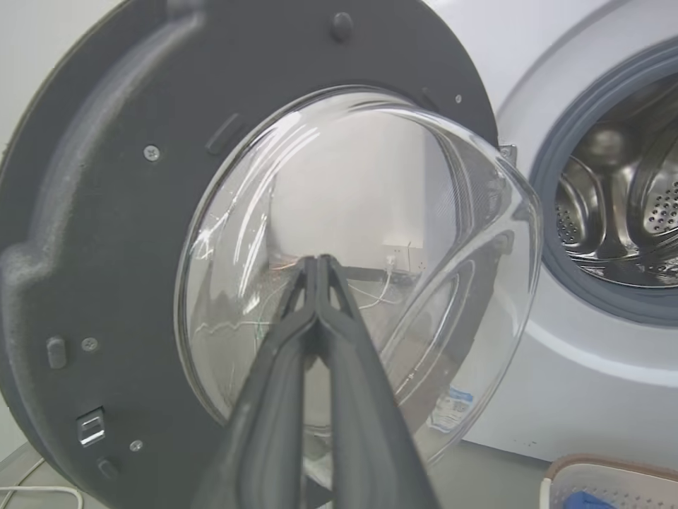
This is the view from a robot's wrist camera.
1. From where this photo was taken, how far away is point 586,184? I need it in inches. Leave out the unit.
29.1
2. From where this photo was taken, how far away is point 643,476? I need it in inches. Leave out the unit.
17.9
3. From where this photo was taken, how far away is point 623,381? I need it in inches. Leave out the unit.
19.1
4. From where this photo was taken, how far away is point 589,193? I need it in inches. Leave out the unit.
29.2
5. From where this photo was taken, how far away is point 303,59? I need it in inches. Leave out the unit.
8.2
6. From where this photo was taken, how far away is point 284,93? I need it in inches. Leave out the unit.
8.0
